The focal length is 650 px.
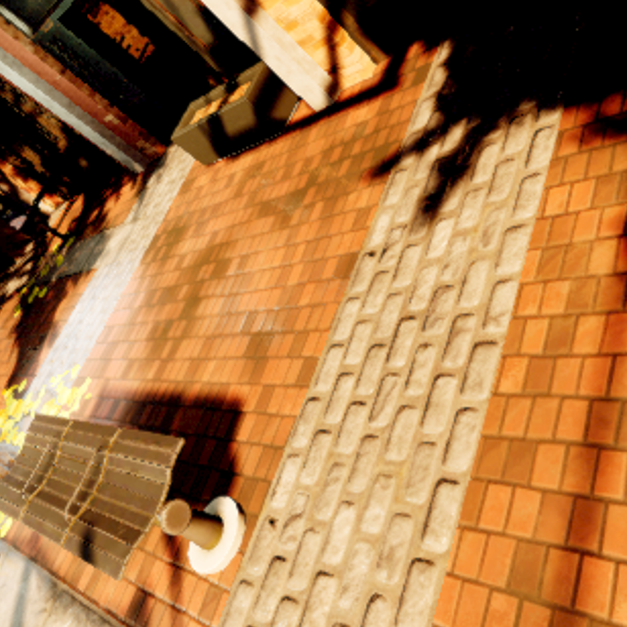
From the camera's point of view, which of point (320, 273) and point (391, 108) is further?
point (391, 108)

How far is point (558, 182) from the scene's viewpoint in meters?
3.35

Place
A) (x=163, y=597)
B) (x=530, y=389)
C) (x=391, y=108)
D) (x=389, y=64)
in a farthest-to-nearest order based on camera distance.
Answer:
(x=389, y=64), (x=391, y=108), (x=163, y=597), (x=530, y=389)

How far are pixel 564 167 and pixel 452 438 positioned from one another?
1549mm

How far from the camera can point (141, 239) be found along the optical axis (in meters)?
7.65

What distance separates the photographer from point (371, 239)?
4254 mm

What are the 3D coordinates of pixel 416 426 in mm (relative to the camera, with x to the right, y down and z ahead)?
(497, 533, 3168)

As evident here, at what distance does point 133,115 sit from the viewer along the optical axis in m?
8.68

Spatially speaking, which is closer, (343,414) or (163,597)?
(343,414)

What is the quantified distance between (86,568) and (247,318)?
6.80 ft

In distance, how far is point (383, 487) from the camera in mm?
3123

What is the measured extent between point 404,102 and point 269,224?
1486 millimetres

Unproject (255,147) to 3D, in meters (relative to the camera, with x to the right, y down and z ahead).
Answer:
(-0.60, -1.74, 6.66)

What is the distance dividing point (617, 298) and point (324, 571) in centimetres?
181

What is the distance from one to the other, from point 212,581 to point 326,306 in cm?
174

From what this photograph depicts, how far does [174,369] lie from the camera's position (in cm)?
534

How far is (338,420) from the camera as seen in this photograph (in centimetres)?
358

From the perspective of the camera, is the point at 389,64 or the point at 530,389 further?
the point at 389,64

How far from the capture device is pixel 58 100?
27.9 ft

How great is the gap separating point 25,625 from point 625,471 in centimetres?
437

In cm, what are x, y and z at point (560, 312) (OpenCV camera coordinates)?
(112, -1, 293)

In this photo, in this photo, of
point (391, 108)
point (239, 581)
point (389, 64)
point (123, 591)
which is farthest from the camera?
point (389, 64)

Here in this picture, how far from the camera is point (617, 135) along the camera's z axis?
10.5ft
